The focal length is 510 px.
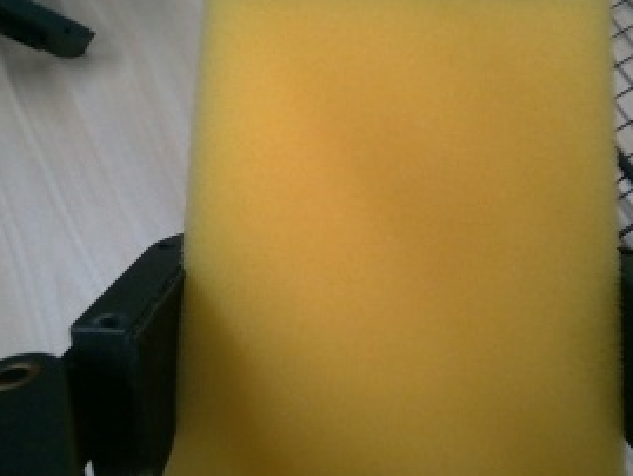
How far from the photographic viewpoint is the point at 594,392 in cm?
7.6

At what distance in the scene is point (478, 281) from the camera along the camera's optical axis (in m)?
0.076

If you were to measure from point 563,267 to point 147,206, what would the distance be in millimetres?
196

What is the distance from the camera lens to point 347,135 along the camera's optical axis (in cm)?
7.8

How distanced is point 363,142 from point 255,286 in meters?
0.027

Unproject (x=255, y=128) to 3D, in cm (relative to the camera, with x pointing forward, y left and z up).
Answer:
(7.9, 0.9, 1.7)

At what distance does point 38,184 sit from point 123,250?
56 mm

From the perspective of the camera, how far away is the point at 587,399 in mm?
75

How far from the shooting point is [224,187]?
8.0 centimetres

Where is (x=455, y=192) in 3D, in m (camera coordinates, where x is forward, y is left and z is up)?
(0.077, -0.021, 0.007)

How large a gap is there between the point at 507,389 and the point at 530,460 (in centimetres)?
1.1

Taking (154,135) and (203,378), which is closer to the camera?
(203,378)

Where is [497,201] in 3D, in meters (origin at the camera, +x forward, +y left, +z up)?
(0.076, -0.028, 0.006)

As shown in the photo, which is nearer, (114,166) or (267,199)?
(267,199)

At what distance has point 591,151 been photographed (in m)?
0.076

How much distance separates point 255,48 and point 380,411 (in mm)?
59

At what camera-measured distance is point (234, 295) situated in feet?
0.259

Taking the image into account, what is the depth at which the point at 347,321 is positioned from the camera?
7.7cm

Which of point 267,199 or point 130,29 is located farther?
point 130,29

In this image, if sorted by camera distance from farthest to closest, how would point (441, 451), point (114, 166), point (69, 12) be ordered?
point (69, 12) > point (114, 166) > point (441, 451)

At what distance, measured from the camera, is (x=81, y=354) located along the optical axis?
66mm

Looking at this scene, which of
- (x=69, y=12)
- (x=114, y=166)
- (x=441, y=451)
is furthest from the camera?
(x=69, y=12)

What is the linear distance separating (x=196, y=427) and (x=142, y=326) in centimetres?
2.1
